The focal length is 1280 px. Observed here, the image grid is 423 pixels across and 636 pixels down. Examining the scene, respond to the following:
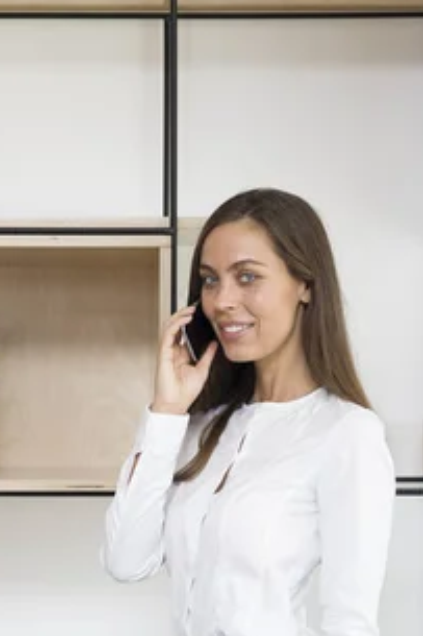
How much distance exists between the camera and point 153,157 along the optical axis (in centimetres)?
251

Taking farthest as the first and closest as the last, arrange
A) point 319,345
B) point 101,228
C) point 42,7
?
point 42,7 → point 101,228 → point 319,345

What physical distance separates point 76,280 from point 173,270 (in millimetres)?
413

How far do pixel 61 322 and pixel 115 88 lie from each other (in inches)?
18.5

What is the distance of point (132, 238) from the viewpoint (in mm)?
2096

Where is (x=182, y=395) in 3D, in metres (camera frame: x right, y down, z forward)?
(-0.04, 0.11, 1.83)

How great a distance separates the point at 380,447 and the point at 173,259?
0.57 m

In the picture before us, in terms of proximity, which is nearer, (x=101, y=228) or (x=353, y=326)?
(x=101, y=228)

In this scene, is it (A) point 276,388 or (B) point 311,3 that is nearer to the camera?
(A) point 276,388

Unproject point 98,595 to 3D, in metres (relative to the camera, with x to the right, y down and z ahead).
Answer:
(-0.22, 0.54, 2.47)

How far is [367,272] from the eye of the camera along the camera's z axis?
99.3 inches

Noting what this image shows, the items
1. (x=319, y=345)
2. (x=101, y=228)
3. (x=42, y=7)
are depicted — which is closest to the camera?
(x=319, y=345)

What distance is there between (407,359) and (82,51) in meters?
0.87

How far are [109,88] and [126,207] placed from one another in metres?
0.23

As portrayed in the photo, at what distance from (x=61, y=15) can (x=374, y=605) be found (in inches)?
54.7

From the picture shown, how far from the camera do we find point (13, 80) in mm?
2504

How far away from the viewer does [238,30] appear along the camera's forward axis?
254 centimetres

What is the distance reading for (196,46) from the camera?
2.53 m

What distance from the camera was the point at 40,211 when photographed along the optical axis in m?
2.50

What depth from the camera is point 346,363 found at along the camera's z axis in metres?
1.76

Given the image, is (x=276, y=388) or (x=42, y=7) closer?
(x=276, y=388)

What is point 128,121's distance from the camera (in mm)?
2512

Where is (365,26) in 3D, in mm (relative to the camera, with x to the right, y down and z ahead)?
(300, -568, 2543)
